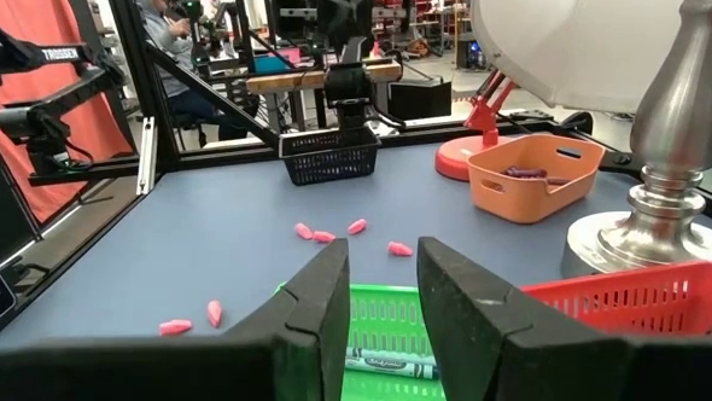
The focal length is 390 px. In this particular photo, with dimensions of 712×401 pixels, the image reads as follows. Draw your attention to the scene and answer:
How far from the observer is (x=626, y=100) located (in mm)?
331

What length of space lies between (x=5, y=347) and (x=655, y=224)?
554 mm

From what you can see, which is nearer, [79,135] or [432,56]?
[79,135]

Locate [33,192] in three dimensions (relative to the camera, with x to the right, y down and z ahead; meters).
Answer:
(-2.214, -0.053, 2.591)

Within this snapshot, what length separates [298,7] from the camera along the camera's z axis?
514 millimetres

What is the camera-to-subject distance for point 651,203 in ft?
1.001

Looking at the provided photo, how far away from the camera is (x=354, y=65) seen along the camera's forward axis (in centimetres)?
66.9

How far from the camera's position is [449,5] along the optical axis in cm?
441.4

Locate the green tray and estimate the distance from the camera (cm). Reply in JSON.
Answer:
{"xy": [384, 342], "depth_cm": 28.5}

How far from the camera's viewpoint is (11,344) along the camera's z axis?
0.337 m

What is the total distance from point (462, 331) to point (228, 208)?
0.528m

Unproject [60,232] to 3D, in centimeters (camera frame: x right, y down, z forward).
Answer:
(-204.7, 22.2, 263.2)

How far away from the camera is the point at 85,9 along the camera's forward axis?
3232 mm

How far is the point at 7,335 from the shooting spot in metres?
0.349

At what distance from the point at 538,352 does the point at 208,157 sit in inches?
30.57

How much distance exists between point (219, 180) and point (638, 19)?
23.62 inches

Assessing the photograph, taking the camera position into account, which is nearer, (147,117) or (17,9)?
(147,117)

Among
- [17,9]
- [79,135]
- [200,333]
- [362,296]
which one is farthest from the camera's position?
[79,135]
